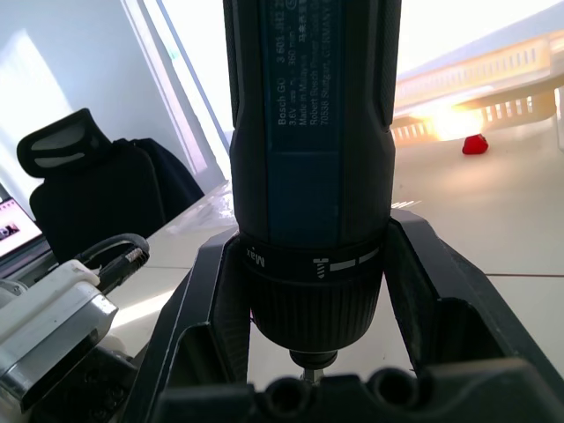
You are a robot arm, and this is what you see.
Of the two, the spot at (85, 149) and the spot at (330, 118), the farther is the spot at (85, 149).
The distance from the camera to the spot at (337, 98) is 0.063 meters.
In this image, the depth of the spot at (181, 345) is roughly 0.059 meters.
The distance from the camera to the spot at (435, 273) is 0.063 meters.
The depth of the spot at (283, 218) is 0.071 meters.
